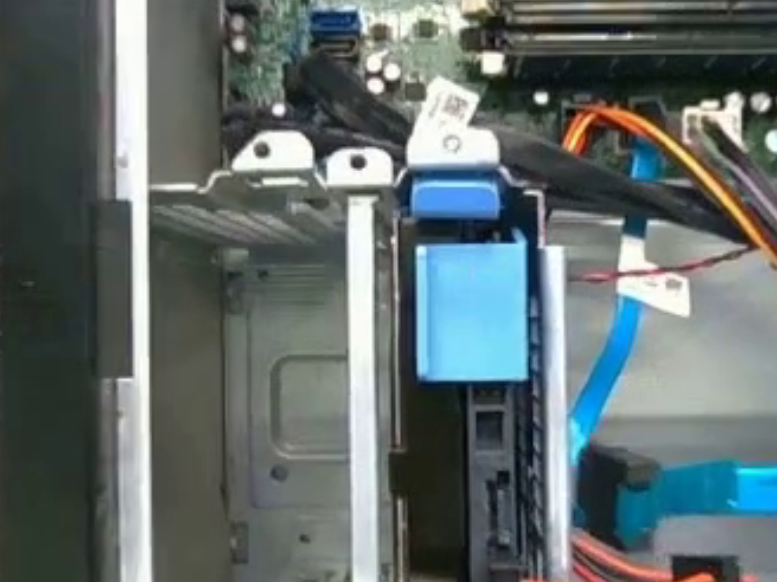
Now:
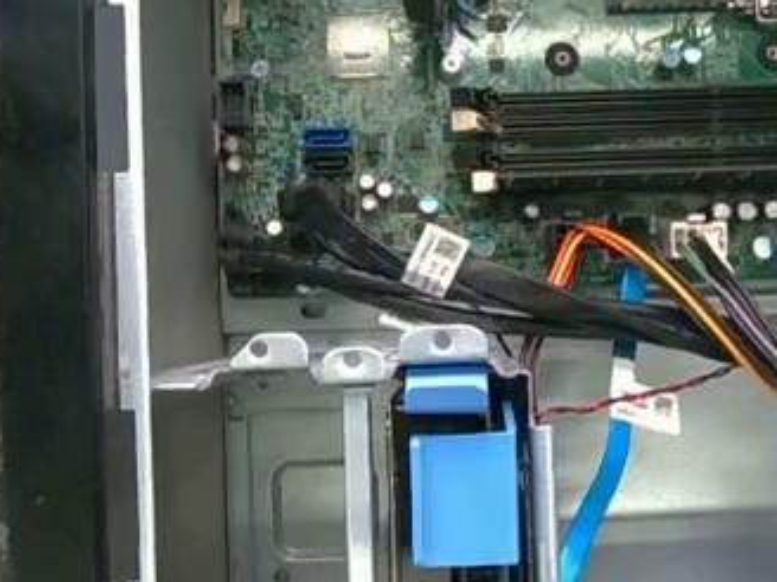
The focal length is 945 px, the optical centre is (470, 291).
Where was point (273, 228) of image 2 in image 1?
[277, 110]
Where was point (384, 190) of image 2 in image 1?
[391, 73]
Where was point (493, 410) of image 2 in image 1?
[503, 224]
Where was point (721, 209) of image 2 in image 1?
[734, 97]
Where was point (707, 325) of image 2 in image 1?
[720, 201]
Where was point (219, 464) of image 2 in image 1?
[216, 354]
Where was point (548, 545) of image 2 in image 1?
[557, 375]
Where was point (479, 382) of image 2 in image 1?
[490, 187]
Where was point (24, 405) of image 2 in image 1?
[17, 185]
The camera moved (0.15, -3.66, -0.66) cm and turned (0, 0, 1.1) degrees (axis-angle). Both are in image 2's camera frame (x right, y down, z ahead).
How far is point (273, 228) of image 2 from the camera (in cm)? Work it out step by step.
Same point in image 1: (277, 110)
Lens distortion: small
With the camera's turn undone = (277, 110) rotated by (0, 0, -1.1) degrees = (274, 114)
Disparity in y = 114 - 228 = -114 px
Pixels from centre = 114 - 291 = -177 px
Depth = (focal length × move down - pixels from centre × move ahead) / disparity = (945 × (-3.66) - (-177) × (-0.66)) / (-114) = (-3458.7 - 116.82) / (-114) = -3575.52 / (-114) = 31.4 cm
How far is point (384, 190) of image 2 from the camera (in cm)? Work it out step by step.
Same point in image 1: (391, 73)
Lens distortion: small
With the camera's turn undone = (391, 73) rotated by (0, 0, -1.1) degrees = (387, 75)
Disparity in y = 75 - 190 = -115 px
Pixels from centre = 75 - 291 = -216 px
Depth = (focal length × move down - pixels from centre × move ahead) / disparity = (945 × (-3.66) - (-216) × (-0.66)) / (-115) = (-3458.7 - 142.56) / (-115) = -3601.26 / (-115) = 31.3 cm
